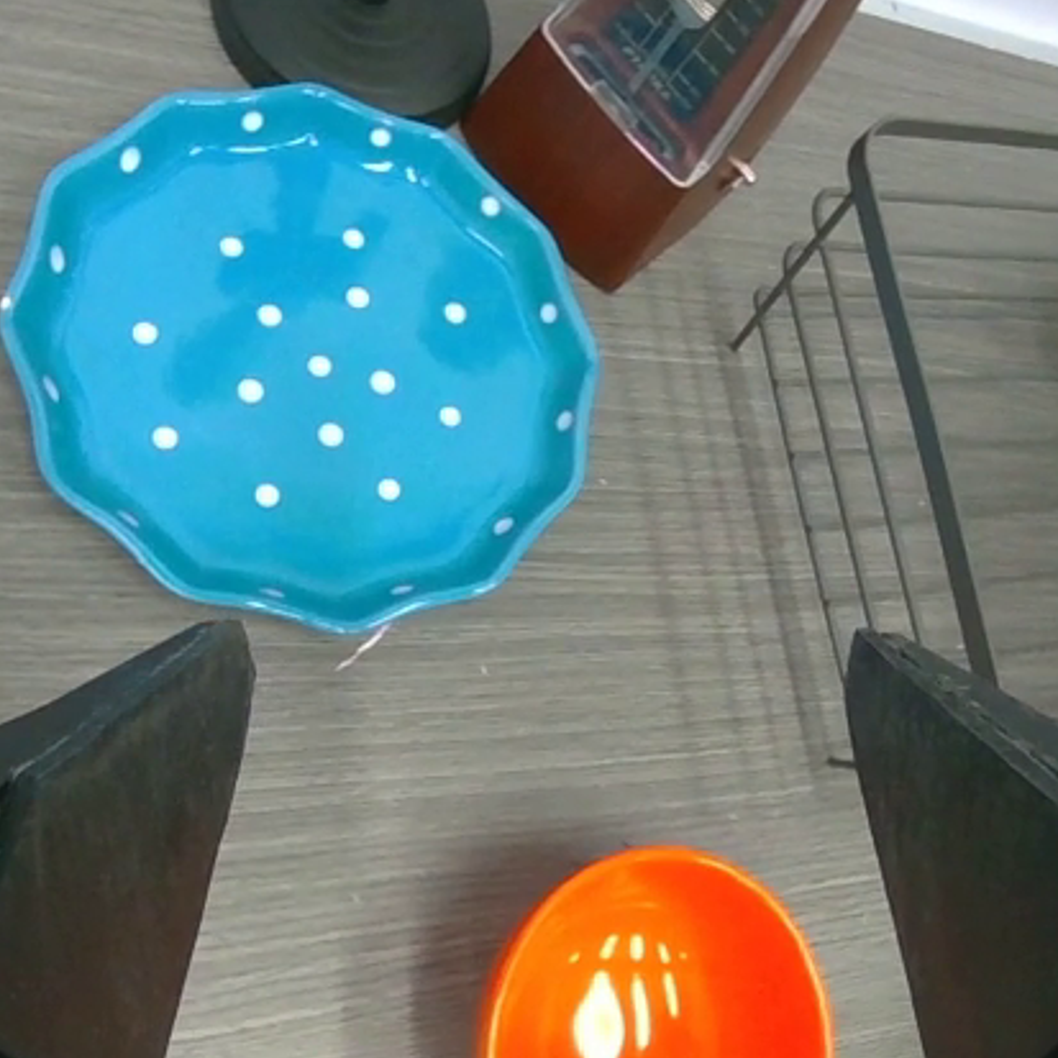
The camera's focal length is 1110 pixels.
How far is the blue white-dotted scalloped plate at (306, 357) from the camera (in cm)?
35.8
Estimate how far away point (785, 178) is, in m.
0.511
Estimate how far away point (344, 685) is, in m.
0.363
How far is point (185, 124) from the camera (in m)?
0.377
